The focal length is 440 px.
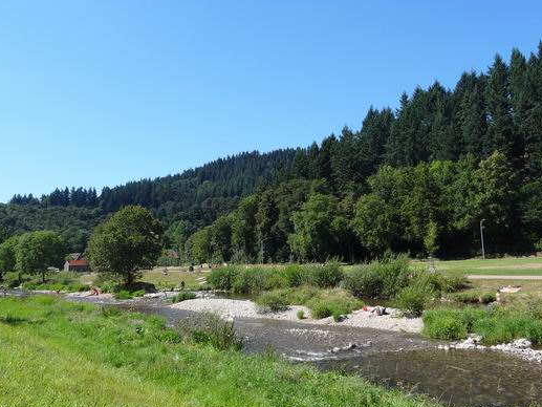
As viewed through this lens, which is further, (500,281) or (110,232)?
(110,232)

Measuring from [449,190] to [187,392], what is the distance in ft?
244

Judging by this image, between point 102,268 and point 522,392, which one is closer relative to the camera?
point 522,392

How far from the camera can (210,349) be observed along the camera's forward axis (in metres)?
16.7

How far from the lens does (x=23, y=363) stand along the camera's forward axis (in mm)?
10985

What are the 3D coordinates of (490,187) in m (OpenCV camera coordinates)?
(34.86, -2.59, 71.03)

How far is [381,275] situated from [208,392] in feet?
98.8

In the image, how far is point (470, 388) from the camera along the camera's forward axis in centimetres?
1521

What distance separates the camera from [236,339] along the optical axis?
69.9ft

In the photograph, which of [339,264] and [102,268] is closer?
[339,264]

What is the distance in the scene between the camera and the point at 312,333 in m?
27.2

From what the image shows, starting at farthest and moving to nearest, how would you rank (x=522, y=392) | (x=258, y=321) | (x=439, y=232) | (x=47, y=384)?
(x=439, y=232)
(x=258, y=321)
(x=522, y=392)
(x=47, y=384)

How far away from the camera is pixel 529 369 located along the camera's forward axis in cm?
1734

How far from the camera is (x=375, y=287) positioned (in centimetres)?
3934

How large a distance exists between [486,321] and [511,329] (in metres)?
1.51

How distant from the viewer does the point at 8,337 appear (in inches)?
612

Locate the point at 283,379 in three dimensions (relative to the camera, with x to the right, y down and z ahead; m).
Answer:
(0.37, 5.21, 13.31)

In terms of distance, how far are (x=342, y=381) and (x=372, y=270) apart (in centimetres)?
2678

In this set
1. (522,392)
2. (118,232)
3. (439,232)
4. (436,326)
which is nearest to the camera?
(522,392)

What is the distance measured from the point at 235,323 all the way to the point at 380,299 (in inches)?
544

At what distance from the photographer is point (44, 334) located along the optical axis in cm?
1964

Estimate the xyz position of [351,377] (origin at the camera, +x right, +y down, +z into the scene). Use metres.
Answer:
(2.56, 5.50, 14.26)

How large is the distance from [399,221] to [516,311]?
5519 cm
